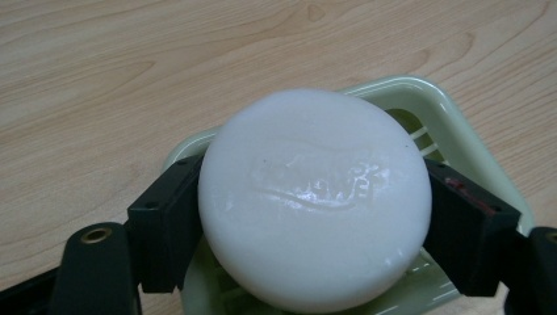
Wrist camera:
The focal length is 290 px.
Operator: How far into the scene is point (x=413, y=169), counting from the camera? Roughly is fine. Reply in plain English.
Robot: The camera is 7 centimeters from point (x=413, y=169).
Operator: Estimate the distance that separates point (x=149, y=36) and the white soap bar at pixel (x=315, y=197). Roughly is fine. Reply in plain English.
Robot: Around 16 centimeters, point to point.
Operator: For my depth test, please say which of the dish at pixel (x=452, y=138) and the white soap bar at pixel (x=315, y=197) is the farther object. Reply in plain English.
Robot: The dish is the farther one.
Operator: How far off is point (x=465, y=104) from whoever took this picture? Roughly is fine. Reply in plain English.
Robot: I'd estimate 16 centimeters.
Operator: what is distance of point (x=57, y=263) to the camera
Roughly is fine. Reply in plain English.
Robot: Its depth is about 12 centimeters.
